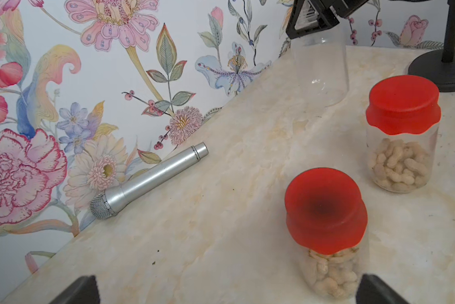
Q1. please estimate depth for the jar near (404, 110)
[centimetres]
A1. 27.5cm.

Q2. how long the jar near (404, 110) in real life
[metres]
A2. 0.136m.

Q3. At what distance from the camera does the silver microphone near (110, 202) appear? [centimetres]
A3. 48.3cm.

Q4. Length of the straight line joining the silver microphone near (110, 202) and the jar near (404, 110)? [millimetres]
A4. 463mm.

